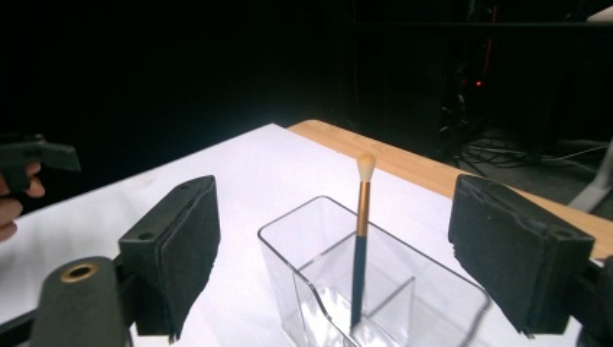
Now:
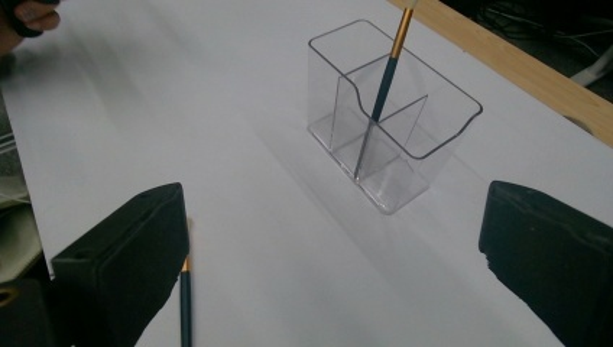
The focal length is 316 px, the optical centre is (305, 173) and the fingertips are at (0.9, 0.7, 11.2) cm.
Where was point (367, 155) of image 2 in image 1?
out of view
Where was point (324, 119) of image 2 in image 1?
[294, 315]
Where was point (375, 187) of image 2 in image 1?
out of view
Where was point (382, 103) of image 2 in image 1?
[360, 296]
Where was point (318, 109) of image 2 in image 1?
[286, 303]
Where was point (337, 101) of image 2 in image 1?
[299, 300]
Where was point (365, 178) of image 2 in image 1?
out of view
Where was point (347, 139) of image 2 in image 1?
[326, 342]
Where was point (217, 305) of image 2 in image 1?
out of view
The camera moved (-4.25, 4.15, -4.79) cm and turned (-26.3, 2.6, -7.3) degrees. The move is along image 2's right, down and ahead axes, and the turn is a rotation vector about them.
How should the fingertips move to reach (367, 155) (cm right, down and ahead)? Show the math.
Same point in image 1: out of view, so can't triangulate
Estimated depth ≈ 25.1 cm
Right of the camera = (x − centre x) × depth ÷ focal length = (367 − 305) × 25.1 ÷ 316 = 4.9 cm
Down from the camera = (y − centre y) × depth ÷ focal length = (155 − 173) × 25.1 ÷ 316 = -1.4 cm
Offset = (right, down, depth) − fingertips = (4.9, -1.4, 25.1) − (0.9, 0.7, 11.2) = (4.0, -2.1, 13.9) cm
Between the fingers? no
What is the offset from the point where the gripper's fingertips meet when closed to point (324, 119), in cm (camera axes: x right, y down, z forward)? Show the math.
Same point in image 1: (294, 315)
Lens distortion: small
With the camera's turn undone = (294, 315) rotated by (26.3, -2.6, 7.3) degrees = (273, 159)
Disparity in x = 273 − 324 = -51 px
Pixels from centre = 273 − 305 = -32 px
Depth = (focal length × move right − pixels from centre × move ahead) ÷ disparity = (316 × (-4.25) − (-32) × (-4.79)) ÷ (-51) = (-1343 − 153.28) ÷ (-51) = -1496.28 ÷ (-51) = 29.3 cm
Right of the camera = (x − centre x) × depth ÷ focal length = (324 − 305) × 29.3 ÷ 316 = 1.8 cm
Down from the camera = (y − centre y) × depth ÷ focal length = (119 − 173) × 29.3 ÷ 316 = -5.0 cm
Offset = (right, down, depth) − fingertips = (1.8, -5.0, 29.3) − (0.9, 0.7, 11.2) = (0.9, -5.7, 18.1) cm
Between the fingers? no
